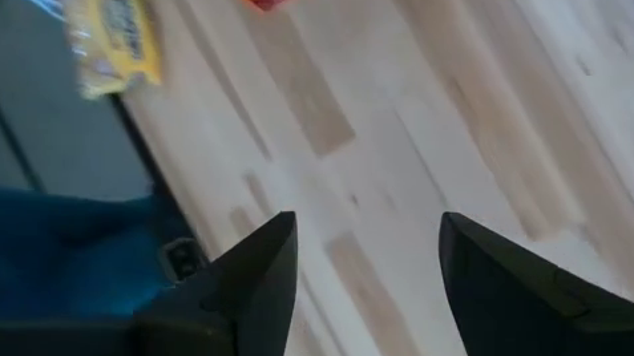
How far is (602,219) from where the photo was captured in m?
0.319

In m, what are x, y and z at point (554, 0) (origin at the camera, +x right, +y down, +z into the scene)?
(0.173, -0.129, 0.299)

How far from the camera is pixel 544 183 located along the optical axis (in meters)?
0.331

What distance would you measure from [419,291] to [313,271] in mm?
110

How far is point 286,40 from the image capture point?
1.312 ft

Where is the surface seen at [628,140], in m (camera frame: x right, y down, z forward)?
(0.225, -0.027, 0.299)

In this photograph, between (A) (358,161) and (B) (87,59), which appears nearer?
(A) (358,161)

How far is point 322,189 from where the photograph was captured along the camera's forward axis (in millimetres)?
421

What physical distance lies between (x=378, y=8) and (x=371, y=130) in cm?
10.5

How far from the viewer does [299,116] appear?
41.3 centimetres

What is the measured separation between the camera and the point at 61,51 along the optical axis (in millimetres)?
1617

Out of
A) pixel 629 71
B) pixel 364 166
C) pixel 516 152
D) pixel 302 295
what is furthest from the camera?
pixel 302 295

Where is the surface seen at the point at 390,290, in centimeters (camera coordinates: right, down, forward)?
(7.0, 10.7, 41.4)

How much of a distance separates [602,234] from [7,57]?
6.995 ft

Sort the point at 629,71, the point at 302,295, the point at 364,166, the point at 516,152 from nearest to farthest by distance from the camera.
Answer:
1. the point at 629,71
2. the point at 516,152
3. the point at 364,166
4. the point at 302,295

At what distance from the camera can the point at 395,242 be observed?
0.400 meters

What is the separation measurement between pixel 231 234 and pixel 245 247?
41.0 centimetres

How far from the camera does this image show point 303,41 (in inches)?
15.47

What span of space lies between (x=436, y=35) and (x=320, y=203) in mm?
189

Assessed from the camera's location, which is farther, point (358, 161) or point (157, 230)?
point (157, 230)

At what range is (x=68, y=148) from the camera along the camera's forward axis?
172.3 centimetres

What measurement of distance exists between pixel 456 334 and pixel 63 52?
1744 millimetres
